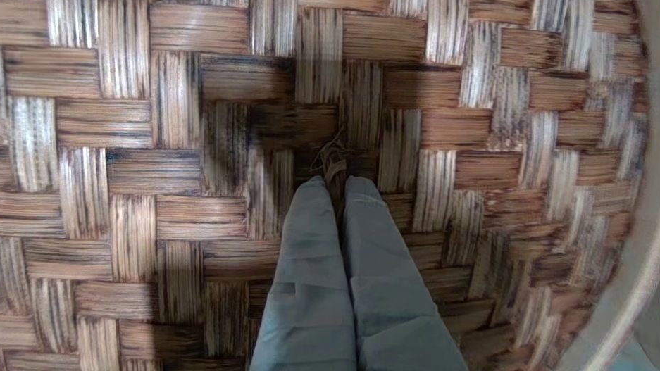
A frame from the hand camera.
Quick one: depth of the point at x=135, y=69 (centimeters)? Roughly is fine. 14 cm.
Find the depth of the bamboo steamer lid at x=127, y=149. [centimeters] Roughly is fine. 15 cm.
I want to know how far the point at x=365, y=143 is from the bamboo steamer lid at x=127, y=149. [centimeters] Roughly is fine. 8 cm.
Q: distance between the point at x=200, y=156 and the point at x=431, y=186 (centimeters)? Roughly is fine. 8 cm.
